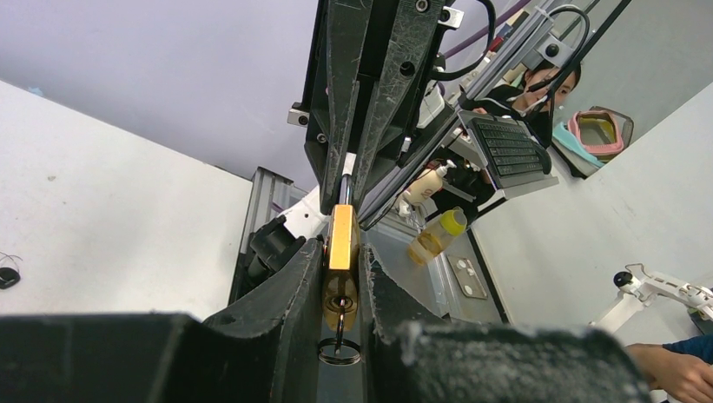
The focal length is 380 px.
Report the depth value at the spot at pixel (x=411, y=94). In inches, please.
8.4 inches
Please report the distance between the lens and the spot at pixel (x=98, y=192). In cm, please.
62.3 centimetres
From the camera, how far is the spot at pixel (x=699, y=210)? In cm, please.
184.1 centimetres
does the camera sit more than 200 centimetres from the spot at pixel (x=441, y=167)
No
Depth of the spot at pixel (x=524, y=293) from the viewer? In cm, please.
246.1 centimetres
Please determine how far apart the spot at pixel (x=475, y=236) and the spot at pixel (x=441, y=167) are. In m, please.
1.963 metres
